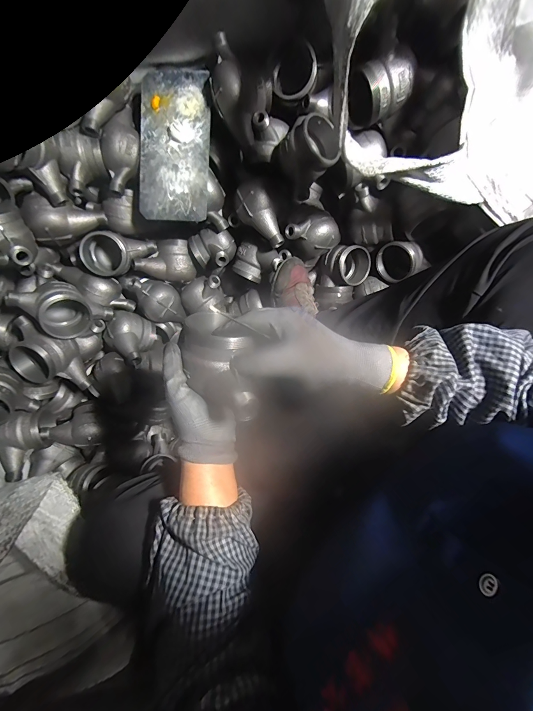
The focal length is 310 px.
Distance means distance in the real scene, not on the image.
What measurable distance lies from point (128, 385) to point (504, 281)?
0.604 m

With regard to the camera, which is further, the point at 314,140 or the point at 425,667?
the point at 314,140

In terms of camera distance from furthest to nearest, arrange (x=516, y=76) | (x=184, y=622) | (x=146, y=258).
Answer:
(x=146, y=258), (x=516, y=76), (x=184, y=622)

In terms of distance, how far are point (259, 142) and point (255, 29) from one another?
17.2 centimetres

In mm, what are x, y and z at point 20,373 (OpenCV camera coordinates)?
(-423, 31, 532)

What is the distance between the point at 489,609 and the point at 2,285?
69.8cm

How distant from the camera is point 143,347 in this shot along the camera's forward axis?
0.637m

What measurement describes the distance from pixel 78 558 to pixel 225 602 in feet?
0.666

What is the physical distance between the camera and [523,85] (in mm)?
406

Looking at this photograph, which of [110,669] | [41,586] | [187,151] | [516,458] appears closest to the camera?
[516,458]

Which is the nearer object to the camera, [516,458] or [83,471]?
[516,458]

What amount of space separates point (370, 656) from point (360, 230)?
0.579 meters

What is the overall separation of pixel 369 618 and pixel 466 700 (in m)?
0.052

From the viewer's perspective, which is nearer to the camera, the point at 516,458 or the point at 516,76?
the point at 516,458

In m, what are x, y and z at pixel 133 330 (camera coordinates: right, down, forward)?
(-0.260, -0.048, 0.605)

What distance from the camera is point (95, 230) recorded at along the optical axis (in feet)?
1.806

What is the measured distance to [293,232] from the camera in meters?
0.541

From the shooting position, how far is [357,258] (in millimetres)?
642

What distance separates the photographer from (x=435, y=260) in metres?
0.577

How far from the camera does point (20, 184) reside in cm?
47.3

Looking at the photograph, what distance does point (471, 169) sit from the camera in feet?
1.425

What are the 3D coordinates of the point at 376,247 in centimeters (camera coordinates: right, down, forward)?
(21.5, -21.2, 60.5)

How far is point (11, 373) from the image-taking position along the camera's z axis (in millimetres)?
530
